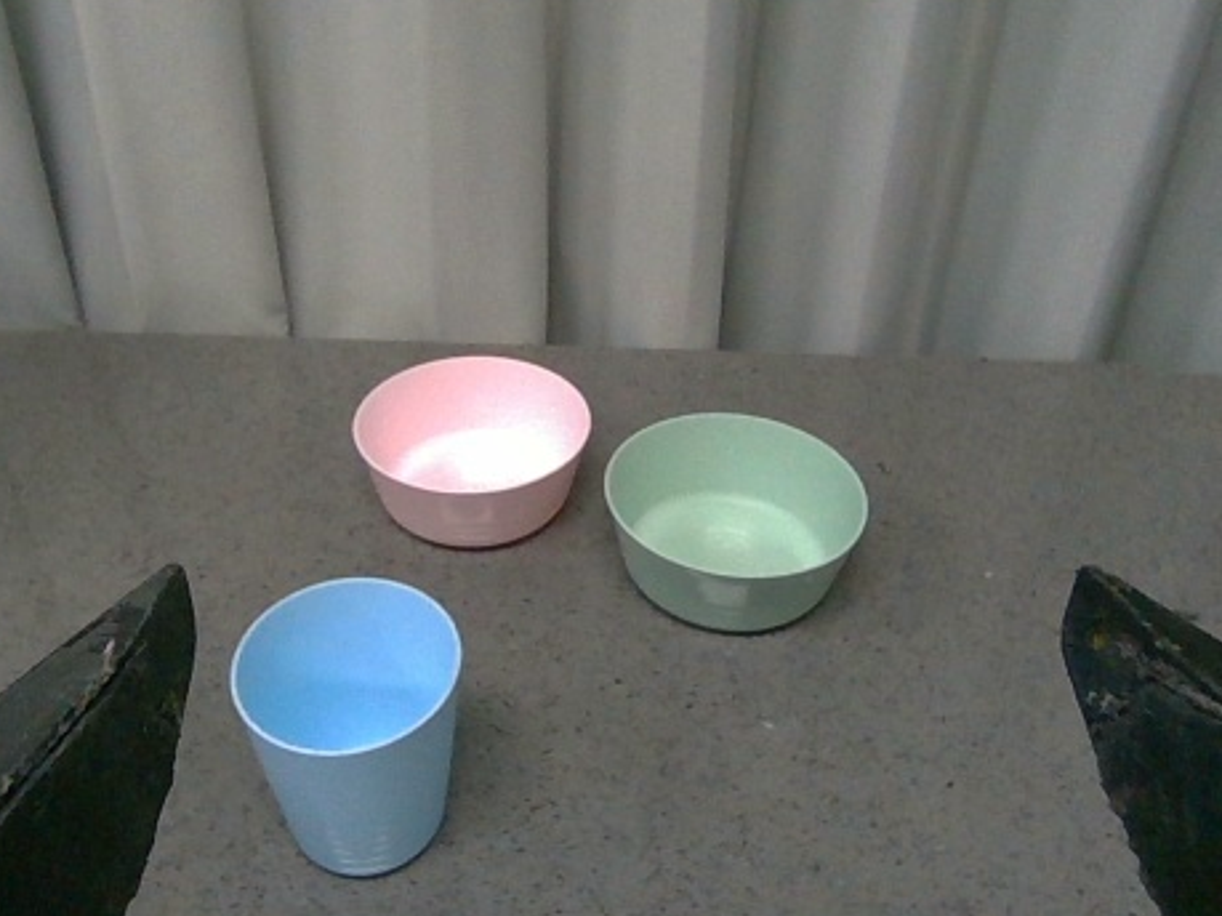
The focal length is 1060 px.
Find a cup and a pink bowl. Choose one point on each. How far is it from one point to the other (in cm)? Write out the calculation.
Cup: pixel (344, 675), depth ≈ 40.3 cm
Pink bowl: pixel (469, 443), depth ≈ 59.5 cm
Difference across the image ≈ 8.2 cm
Depth difference = 59.5 − 40.3 = 19.2 cm
Distance = √(difference across the image² + depth difference²) = √(8.2² + 19.2²) = 20.9 cm
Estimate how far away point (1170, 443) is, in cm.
60.0
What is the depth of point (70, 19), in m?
0.611
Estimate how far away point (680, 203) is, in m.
0.650
